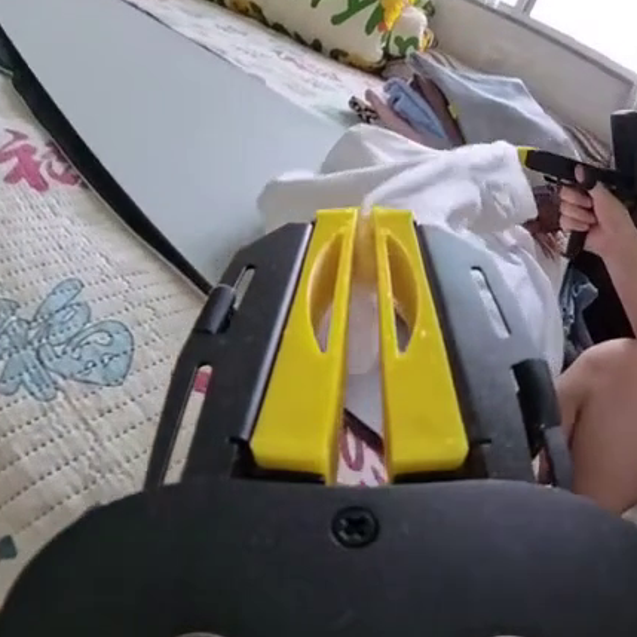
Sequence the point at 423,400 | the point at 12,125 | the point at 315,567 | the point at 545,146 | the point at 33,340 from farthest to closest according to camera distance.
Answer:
the point at 545,146 → the point at 12,125 → the point at 33,340 → the point at 423,400 → the point at 315,567

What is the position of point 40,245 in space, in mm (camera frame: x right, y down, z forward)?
(-184, -36, 242)

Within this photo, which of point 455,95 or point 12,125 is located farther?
point 455,95

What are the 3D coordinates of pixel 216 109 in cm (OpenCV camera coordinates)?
(-14.1, -26.4, 49.0)

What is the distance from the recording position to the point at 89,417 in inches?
7.29

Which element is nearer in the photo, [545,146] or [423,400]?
[423,400]

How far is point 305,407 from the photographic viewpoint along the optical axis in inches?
2.98

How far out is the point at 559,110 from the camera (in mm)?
1420

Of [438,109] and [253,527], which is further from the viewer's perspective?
[438,109]

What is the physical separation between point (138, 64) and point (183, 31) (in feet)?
1.55

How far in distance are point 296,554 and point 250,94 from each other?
26.18 inches

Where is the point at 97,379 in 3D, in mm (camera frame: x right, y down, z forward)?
(-111, 35, 200)

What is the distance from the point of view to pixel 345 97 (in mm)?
894

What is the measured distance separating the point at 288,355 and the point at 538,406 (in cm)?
4.8

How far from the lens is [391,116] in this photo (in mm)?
726

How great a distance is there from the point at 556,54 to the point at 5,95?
1.91 meters

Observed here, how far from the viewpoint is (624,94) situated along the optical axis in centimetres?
122.7

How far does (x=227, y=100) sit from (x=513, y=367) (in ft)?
1.89

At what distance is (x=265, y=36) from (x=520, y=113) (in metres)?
0.99

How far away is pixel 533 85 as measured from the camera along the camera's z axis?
144.3 centimetres

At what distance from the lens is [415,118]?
0.70m

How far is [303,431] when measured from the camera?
0.07 m

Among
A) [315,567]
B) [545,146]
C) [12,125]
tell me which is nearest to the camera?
[315,567]
